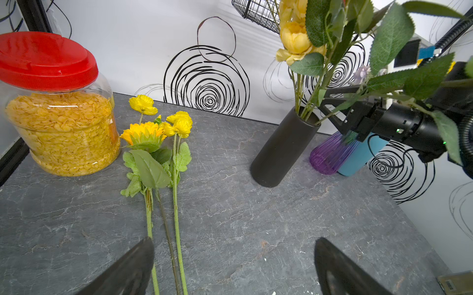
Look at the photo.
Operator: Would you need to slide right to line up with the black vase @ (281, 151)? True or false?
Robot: true
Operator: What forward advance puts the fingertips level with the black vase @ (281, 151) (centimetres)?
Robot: 27.5 cm
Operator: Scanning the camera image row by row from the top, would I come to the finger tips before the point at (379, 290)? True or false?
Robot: true
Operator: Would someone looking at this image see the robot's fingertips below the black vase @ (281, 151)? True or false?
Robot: true
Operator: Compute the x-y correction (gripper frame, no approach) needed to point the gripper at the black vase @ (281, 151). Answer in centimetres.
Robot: 10.8 cm to the right, then 8.7 cm down
